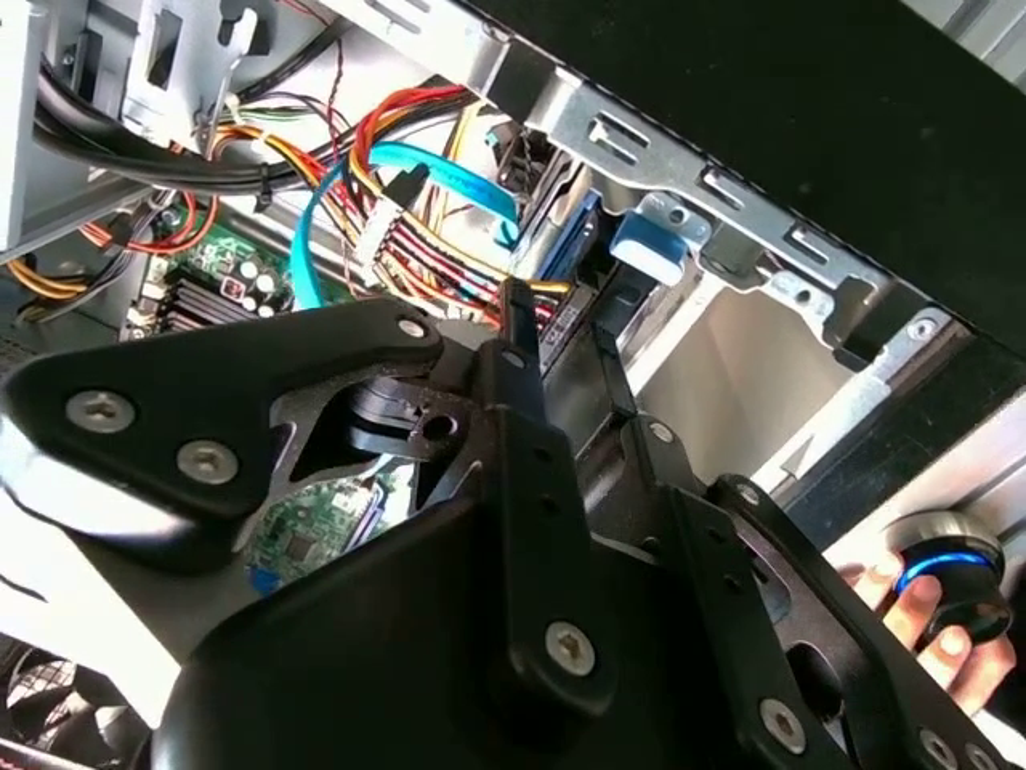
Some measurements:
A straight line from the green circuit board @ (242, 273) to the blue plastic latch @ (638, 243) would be 231 millimetres long.
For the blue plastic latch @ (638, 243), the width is 10 millimetres.
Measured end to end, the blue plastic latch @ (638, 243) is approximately 17 millimetres.
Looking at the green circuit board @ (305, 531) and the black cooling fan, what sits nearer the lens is the black cooling fan.
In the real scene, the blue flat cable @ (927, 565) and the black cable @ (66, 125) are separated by 447 millimetres, point to point.
